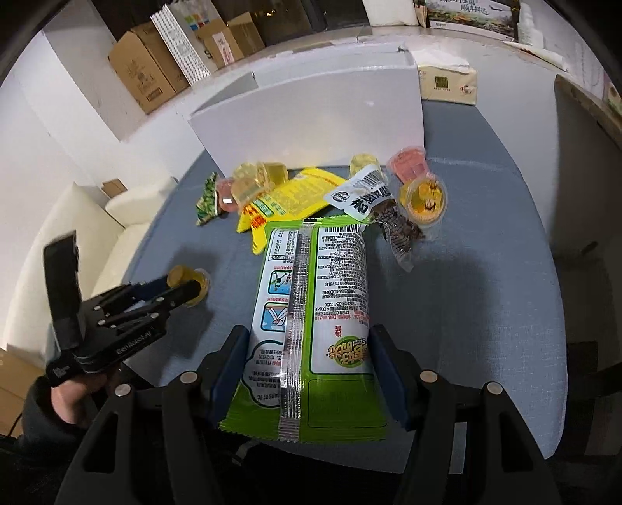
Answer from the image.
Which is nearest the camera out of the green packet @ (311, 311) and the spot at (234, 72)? green packet @ (311, 311)
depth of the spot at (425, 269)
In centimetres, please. 17.7
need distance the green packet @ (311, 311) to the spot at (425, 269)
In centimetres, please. 11.5
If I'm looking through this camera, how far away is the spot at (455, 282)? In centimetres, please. 16.3
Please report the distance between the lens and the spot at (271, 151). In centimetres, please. 27.6
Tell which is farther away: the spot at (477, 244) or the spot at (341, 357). spot at (477, 244)
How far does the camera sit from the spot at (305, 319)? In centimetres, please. 11.3
